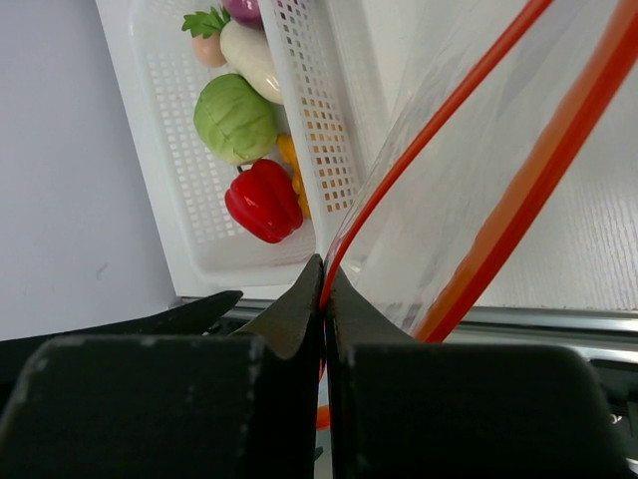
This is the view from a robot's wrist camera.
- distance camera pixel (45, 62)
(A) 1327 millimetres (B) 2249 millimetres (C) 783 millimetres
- (C)
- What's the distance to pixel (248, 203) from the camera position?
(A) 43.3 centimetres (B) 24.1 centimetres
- (A)
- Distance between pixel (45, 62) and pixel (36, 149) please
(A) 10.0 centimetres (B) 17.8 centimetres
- (B)
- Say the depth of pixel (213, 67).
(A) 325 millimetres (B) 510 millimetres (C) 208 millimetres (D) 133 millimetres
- (B)
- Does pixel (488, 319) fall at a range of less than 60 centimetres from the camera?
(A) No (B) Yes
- (B)
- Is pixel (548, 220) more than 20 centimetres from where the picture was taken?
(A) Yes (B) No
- (A)
